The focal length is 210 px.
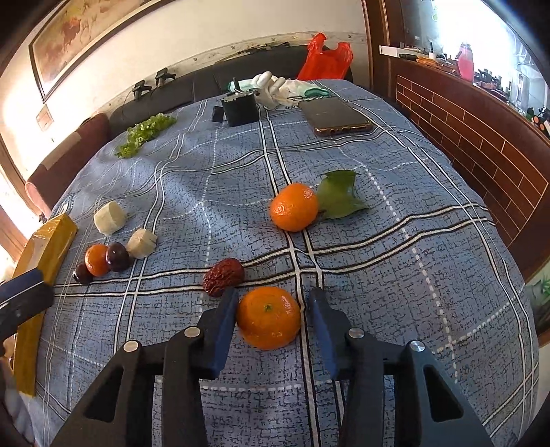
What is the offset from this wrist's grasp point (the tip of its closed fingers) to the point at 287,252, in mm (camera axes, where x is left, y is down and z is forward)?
(-9, -26, 10)

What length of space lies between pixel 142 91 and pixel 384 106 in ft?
5.625

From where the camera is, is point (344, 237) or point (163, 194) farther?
point (163, 194)

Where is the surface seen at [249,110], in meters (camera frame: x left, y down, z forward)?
(0.037, -0.210, 0.305)

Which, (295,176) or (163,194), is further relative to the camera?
(163,194)

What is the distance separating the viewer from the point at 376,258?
12.6 centimetres

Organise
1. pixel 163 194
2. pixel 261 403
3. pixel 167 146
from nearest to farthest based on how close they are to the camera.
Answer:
pixel 261 403
pixel 163 194
pixel 167 146

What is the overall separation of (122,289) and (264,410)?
161 mm

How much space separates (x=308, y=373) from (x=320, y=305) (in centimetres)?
3.8

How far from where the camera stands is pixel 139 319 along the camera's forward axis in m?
0.136

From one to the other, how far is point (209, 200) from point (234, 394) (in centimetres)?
15.8

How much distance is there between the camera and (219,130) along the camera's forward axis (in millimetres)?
294

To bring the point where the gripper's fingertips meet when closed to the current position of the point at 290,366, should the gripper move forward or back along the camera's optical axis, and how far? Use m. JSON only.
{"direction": "back", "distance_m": 0.032}

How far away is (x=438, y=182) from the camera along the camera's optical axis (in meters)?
0.140

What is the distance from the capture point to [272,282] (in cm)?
13.5

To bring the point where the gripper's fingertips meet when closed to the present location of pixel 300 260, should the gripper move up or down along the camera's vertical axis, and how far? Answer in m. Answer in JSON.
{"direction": "up", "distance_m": 0.022}

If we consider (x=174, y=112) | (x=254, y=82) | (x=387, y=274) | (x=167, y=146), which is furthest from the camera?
(x=174, y=112)

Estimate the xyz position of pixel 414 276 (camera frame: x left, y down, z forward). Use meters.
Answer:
(-0.087, 0.024, 0.106)

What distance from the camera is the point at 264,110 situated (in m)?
0.341

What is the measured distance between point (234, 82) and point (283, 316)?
1.182 feet

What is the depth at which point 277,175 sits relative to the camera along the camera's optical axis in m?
0.204

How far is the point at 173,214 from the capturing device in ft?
0.681

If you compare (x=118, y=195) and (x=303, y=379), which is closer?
(x=303, y=379)

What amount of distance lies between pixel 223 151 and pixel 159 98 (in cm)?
139.8

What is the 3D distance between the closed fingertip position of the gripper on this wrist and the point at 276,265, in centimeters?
2.1

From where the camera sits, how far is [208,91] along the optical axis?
1103 mm

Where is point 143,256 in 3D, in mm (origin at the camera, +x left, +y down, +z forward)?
(122, 18, 175)
